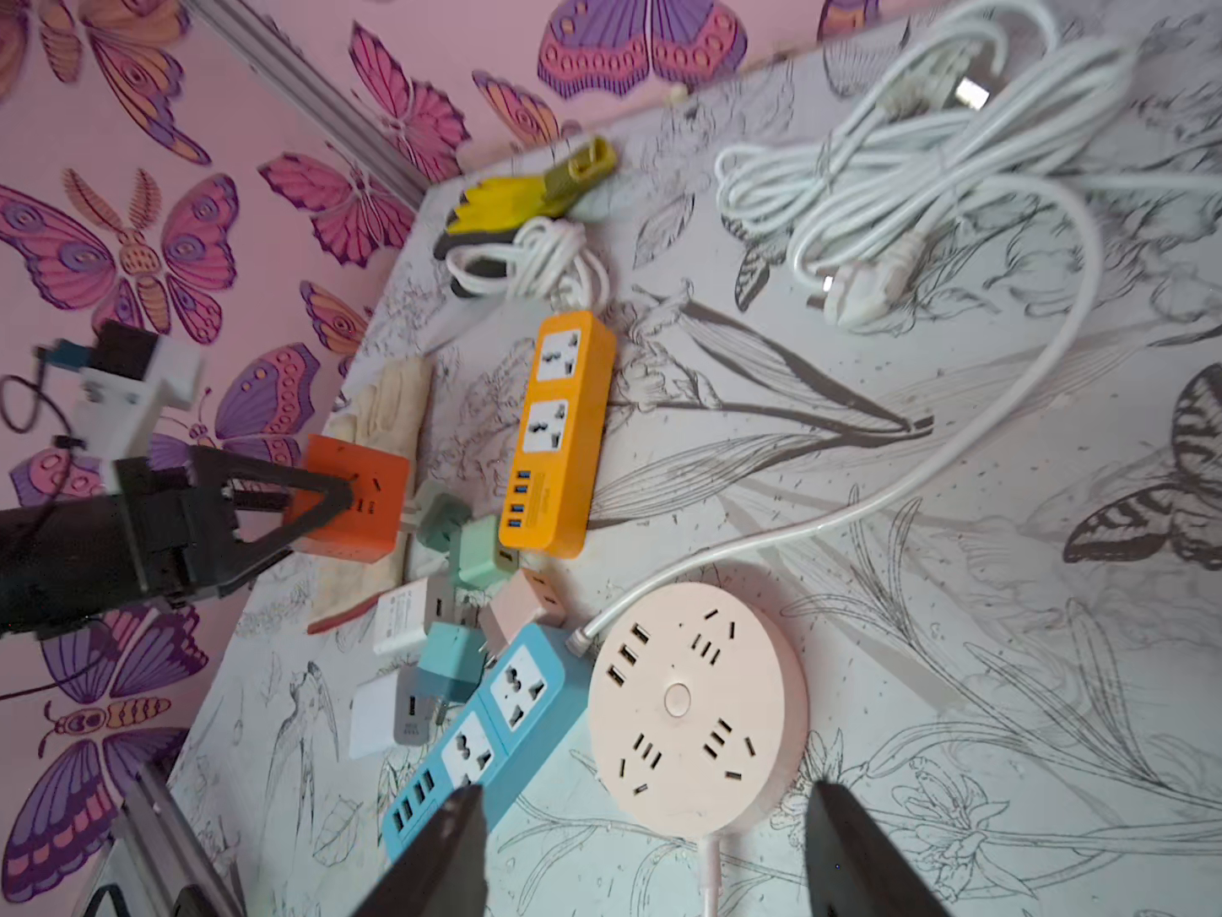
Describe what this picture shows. Power strips, small chargers, coiled white cables and work gloves lie on a patterned white surface beside a butterfly-print backdrop, while a black robot gripper reaches in at the left around an orange-red socket block.
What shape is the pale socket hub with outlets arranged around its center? Round, like a thick disc
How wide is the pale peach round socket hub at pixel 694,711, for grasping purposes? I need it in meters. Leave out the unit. 0.111
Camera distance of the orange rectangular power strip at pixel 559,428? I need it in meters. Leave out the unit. 0.378
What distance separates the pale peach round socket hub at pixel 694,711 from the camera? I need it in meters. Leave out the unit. 0.267
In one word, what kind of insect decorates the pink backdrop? Butterflies
